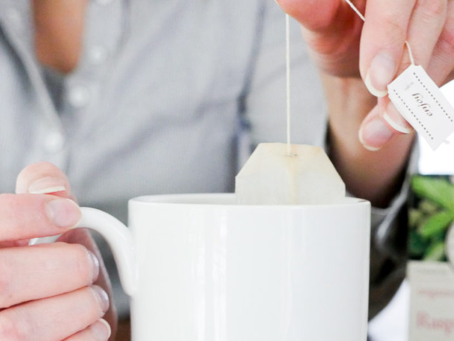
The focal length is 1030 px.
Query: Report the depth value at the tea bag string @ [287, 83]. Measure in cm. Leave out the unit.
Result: 37.6
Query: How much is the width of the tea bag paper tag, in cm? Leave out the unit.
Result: 1.5
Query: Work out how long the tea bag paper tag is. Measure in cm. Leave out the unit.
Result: 2.7
